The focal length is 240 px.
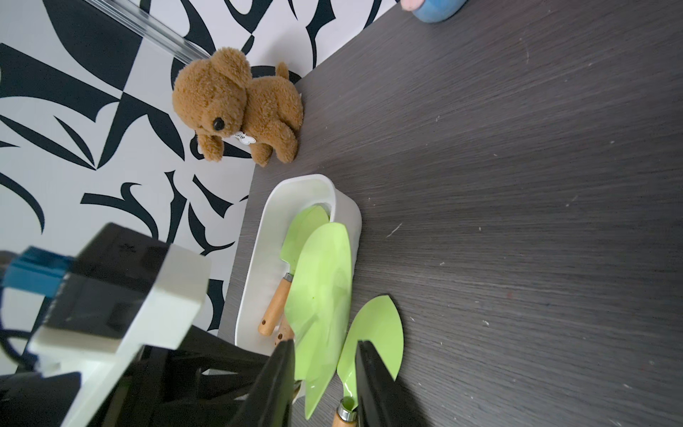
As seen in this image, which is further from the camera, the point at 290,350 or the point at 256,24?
the point at 256,24

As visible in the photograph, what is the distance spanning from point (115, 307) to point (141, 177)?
1.862 ft

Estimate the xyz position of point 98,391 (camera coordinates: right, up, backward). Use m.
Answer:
(-0.090, -0.064, -0.093)

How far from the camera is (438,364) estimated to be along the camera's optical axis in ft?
0.662

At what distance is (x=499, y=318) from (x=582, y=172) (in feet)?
0.367

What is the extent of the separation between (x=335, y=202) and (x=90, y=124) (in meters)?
0.550

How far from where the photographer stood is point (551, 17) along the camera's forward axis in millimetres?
205

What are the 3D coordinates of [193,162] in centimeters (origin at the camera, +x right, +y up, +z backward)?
(-33.4, 12.2, -59.2)

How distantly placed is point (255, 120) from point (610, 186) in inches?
18.11

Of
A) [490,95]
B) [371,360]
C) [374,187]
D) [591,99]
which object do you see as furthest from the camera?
[374,187]

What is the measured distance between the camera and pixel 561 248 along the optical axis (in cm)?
16.5

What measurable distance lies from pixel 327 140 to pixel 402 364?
322 millimetres

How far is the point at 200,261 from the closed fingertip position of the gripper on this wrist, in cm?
6.8

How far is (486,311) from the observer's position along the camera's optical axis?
18.7cm

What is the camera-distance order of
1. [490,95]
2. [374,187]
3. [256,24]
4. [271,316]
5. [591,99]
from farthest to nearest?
[256,24]
[271,316]
[374,187]
[490,95]
[591,99]

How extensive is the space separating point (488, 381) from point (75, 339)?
23.6 centimetres

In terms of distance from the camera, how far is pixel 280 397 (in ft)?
0.261

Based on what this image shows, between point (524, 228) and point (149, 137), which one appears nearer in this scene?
point (524, 228)

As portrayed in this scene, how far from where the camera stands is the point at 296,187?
0.341m

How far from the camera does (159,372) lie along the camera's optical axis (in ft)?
0.438

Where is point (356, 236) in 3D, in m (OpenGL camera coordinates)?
(0.033, -0.023, -0.286)

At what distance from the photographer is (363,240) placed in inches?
11.69

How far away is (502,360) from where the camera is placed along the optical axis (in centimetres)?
17.3

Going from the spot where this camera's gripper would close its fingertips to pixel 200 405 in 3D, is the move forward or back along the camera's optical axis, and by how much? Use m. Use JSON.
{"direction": "forward", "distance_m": 0.034}

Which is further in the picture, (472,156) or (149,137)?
(149,137)

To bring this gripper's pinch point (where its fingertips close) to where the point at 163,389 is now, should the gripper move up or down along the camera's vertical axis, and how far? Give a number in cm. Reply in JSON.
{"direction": "down", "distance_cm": 3.9}

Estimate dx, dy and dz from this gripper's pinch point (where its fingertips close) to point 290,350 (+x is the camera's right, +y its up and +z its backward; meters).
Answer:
(-0.016, 0.001, 0.001)
